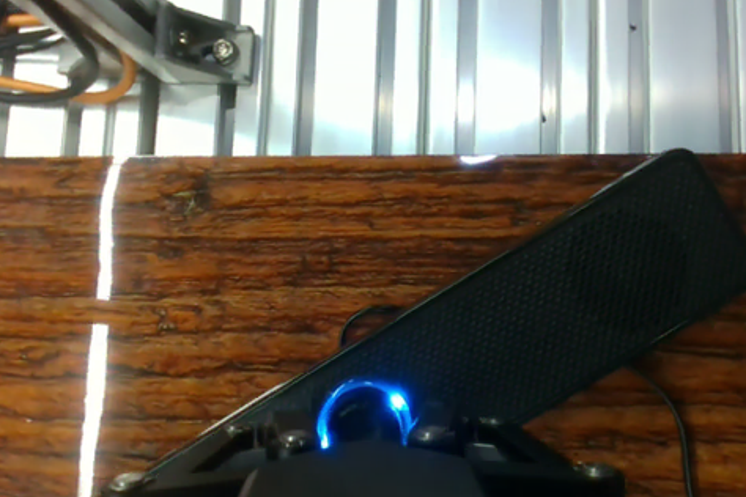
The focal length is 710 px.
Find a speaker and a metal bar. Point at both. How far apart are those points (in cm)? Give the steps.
Speaker: pixel (642, 260), depth: about 26.5 cm
Metal bar: pixel (376, 142), depth: about 34.8 cm
Offset across the image: about 11.2 cm
Depth offset = 34.8 - 26.5 = 8.3 cm
Total distance = sqrt(offset across the image^2 + depth offset^2) = sqrt(11.2^2 + 8.3^2) = 13.9 cm
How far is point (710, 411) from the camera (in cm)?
31.0
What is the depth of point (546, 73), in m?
0.343
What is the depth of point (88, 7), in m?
0.272
